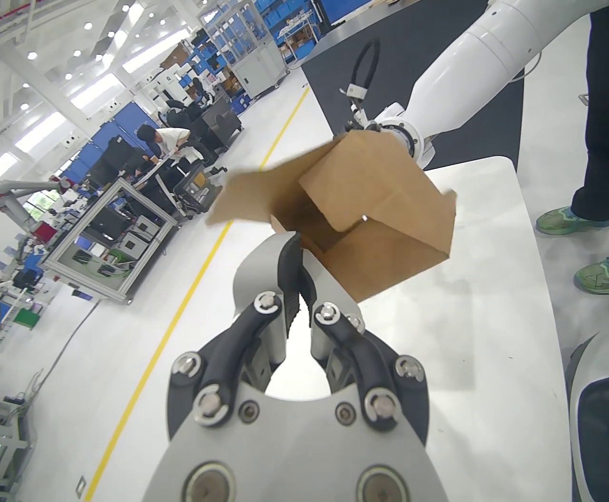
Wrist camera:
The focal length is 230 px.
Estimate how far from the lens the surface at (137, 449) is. 53.8 in
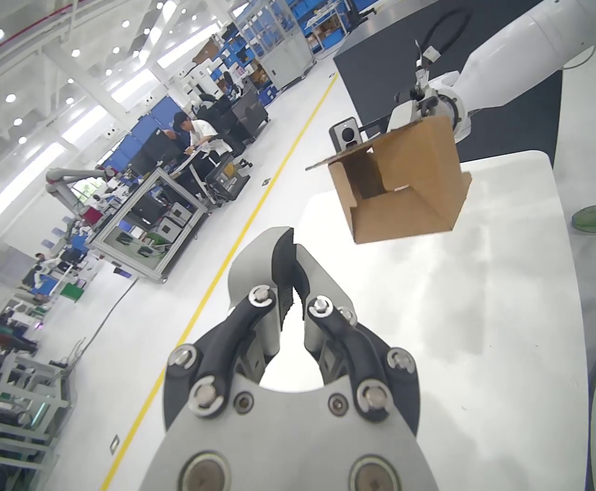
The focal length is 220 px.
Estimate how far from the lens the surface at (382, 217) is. 7.2 in
